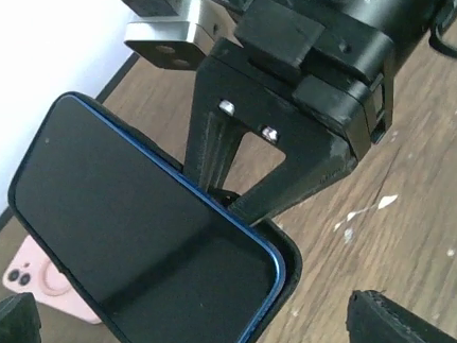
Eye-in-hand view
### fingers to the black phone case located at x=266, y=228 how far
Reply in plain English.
Straight-line range from the fingertips to the black phone case located at x=266, y=228: 0.075 m.

